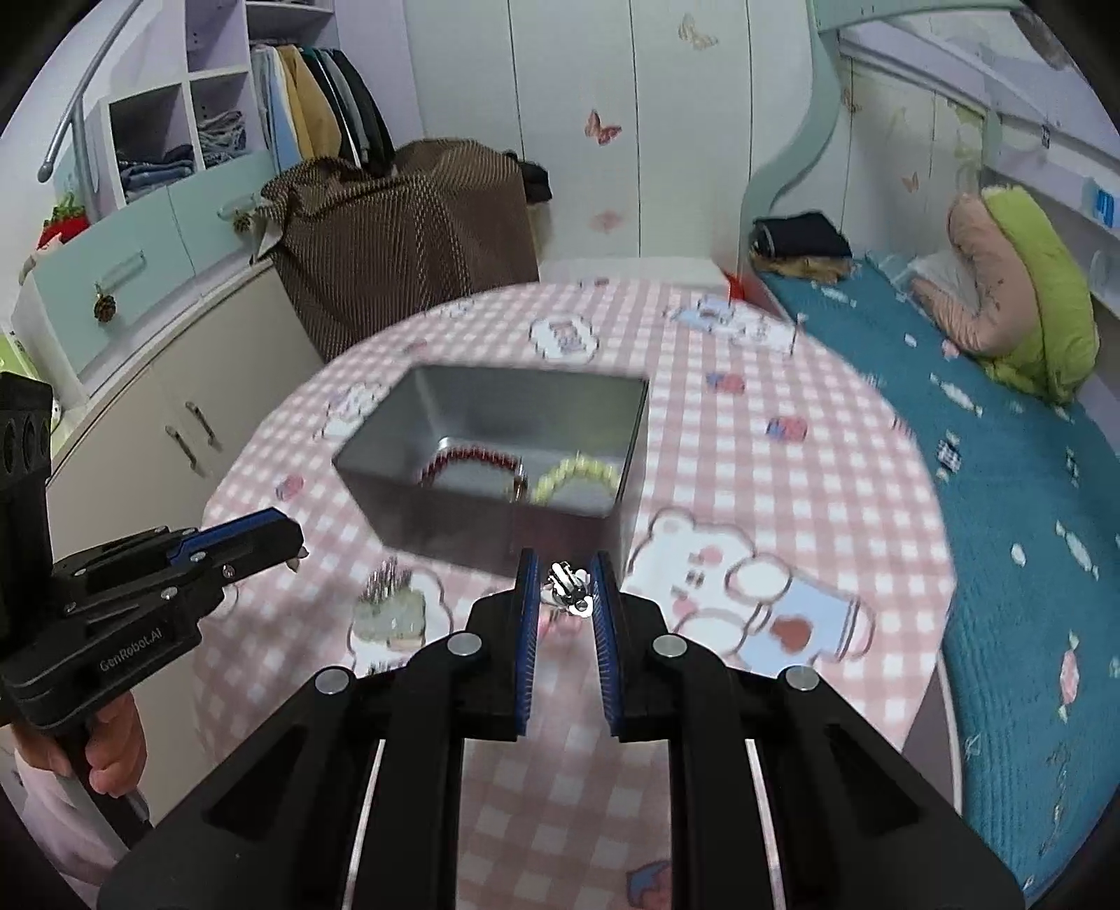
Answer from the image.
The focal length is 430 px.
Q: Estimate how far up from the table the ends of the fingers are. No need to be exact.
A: approximately 8 cm
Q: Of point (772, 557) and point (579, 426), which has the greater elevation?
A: point (579, 426)
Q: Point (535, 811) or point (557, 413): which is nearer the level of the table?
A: point (535, 811)
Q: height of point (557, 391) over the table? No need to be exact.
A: approximately 5 cm
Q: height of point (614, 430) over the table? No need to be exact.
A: approximately 3 cm
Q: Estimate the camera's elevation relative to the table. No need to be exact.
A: approximately 19 cm
